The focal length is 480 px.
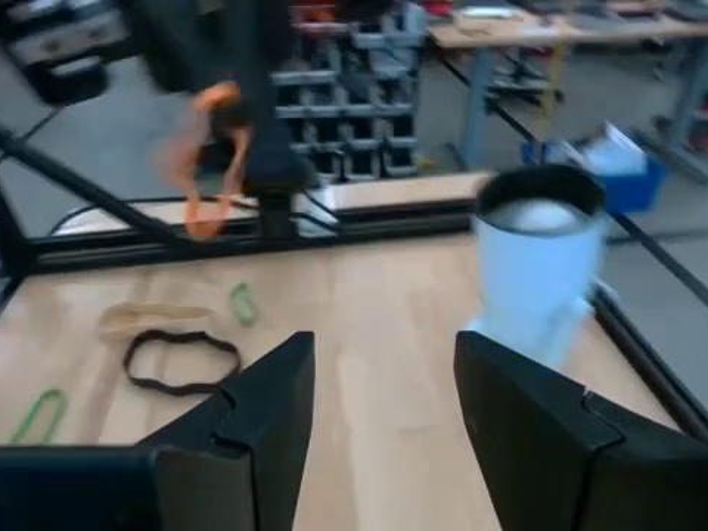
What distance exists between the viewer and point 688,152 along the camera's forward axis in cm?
275.1

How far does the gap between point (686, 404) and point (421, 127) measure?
2839 millimetres

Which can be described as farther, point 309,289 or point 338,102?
point 338,102

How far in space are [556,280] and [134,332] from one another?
45.6 centimetres

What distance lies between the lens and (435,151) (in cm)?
279.6

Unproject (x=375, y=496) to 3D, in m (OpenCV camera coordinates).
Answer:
(0.017, 0.191, 0.392)

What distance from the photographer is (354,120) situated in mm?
2211

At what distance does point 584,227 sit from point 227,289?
0.42 m

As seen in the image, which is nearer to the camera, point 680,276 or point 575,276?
point 575,276

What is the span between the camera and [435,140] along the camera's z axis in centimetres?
290.4

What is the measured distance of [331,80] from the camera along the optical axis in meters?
2.11

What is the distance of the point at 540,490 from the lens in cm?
7.1

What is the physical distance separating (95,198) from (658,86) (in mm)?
4028

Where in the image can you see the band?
[214,155]

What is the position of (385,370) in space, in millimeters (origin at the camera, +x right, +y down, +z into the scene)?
(33, 110, 498)

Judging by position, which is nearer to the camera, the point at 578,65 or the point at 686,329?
the point at 686,329

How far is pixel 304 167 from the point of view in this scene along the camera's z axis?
0.63 m

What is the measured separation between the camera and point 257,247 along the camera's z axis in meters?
0.67
